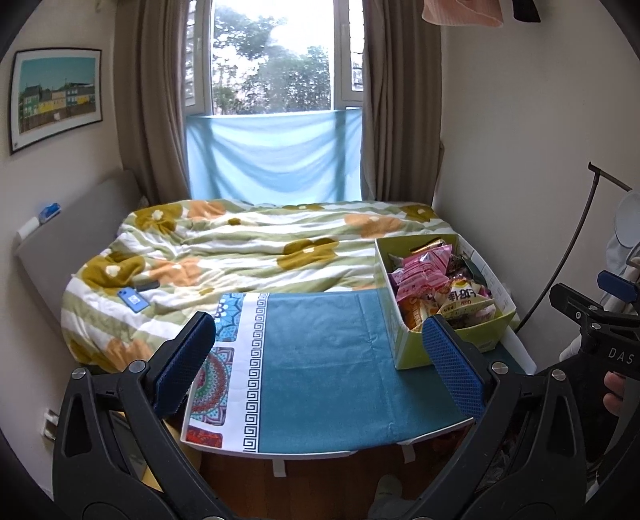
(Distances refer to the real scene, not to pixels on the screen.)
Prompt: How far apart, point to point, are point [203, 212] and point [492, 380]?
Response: Looks like 1.51 m.

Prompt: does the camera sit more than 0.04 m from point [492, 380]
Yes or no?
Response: Yes.

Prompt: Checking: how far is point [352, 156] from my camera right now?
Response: The depth is 1.70 m.

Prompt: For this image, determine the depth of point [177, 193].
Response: Somewhere near 1.46 m.

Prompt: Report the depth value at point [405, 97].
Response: Roughly 1.37 m.

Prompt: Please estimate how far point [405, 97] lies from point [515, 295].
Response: Roughly 1.37 m in a straight line.

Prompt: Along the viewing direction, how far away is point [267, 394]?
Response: 0.39 m.

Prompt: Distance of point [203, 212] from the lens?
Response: It's about 1.35 m away.

